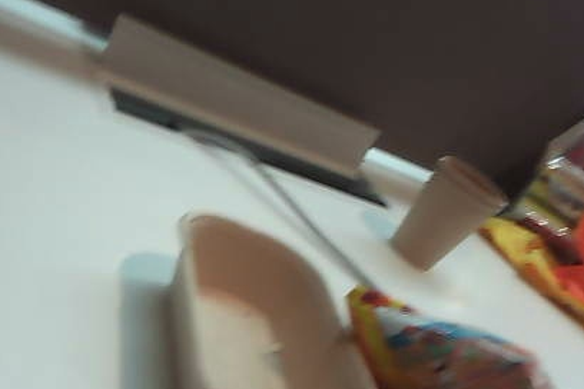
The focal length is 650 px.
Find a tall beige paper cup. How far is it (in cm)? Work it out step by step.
Location: (454, 203)
Endpoints: (401, 253), (481, 173)
Span in pixels = sqrt((481 - 401)^2 + (253 - 173)^2) = 113 px
Actual span: about 11.8 cm
Depth = focal length * actual span / span in pixels = 650 * 11.8 / 113 = 67.9 cm
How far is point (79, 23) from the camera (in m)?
0.67
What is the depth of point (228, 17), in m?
0.70
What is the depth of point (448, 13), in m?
0.76
